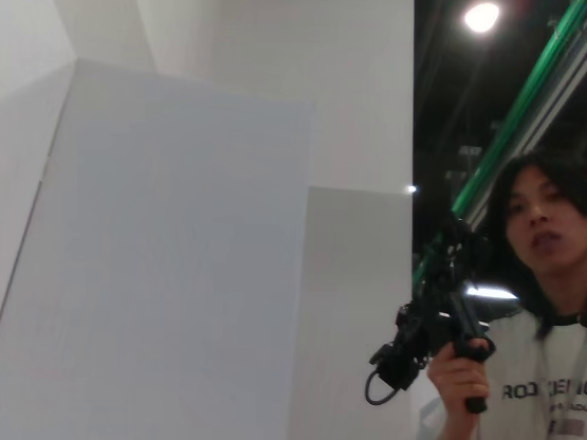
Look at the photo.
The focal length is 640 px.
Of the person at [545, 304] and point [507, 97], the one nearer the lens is the person at [545, 304].
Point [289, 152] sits 1.00 m from the camera.
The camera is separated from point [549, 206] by 1.05 m.
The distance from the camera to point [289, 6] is 2.36 m.
